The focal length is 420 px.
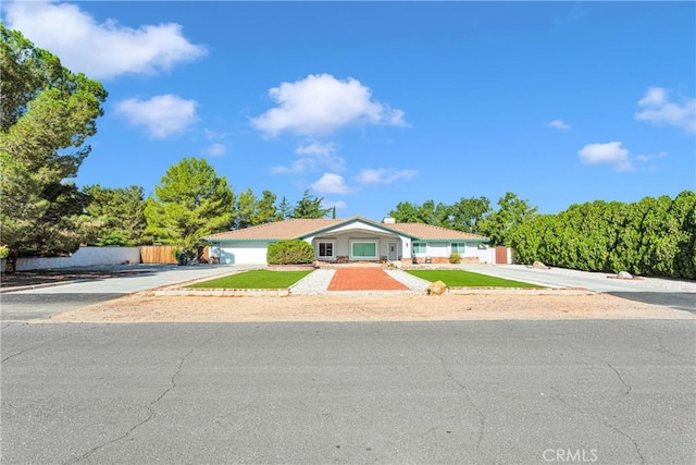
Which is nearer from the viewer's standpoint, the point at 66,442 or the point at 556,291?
the point at 66,442

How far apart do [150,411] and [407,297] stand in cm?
1037

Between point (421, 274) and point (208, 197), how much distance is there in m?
26.9

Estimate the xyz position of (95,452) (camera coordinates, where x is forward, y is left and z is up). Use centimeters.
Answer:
(327, 198, -172)

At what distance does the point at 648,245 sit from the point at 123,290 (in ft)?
84.1

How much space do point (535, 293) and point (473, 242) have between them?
1076 inches

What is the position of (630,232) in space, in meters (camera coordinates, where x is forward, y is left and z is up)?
(24.06, -16.27, 0.00)

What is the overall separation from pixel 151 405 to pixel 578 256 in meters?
30.8

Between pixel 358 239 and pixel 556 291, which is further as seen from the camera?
pixel 358 239

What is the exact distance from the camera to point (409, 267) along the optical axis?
32031 mm

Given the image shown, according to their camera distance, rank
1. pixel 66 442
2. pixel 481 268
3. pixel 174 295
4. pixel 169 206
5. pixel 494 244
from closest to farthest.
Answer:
pixel 66 442 → pixel 174 295 → pixel 481 268 → pixel 169 206 → pixel 494 244

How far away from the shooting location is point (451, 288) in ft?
49.9

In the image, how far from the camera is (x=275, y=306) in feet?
38.4

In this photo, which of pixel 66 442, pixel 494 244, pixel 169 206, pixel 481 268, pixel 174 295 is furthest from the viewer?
pixel 494 244

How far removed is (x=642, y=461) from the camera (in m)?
3.10

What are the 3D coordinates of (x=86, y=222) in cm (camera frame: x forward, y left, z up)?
(2038, 1277, 48)

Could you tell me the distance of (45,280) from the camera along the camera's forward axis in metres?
20.0

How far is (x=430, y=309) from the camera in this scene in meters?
11.0

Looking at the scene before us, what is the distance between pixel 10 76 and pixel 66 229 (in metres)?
7.03

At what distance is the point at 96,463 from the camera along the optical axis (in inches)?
122

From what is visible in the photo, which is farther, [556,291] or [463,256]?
[463,256]

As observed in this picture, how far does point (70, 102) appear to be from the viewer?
62.3 feet

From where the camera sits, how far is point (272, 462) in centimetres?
311
